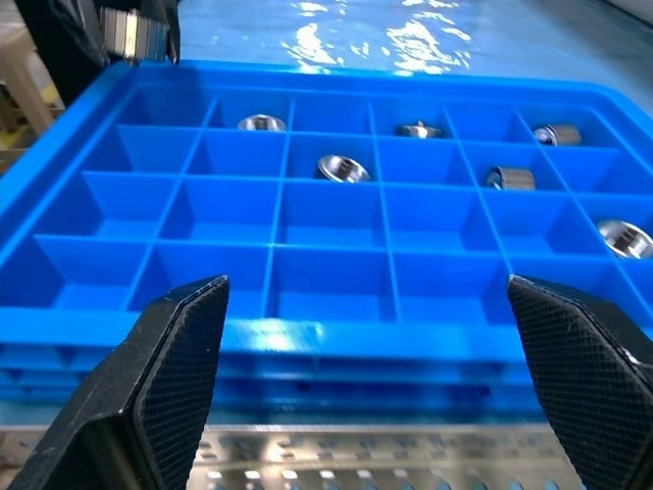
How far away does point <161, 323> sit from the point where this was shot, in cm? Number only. 7.0
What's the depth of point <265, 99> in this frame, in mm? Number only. 285
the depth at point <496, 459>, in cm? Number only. 16.3
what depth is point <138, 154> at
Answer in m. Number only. 0.259
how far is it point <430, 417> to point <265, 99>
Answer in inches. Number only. 9.0
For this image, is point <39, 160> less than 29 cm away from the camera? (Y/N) Y
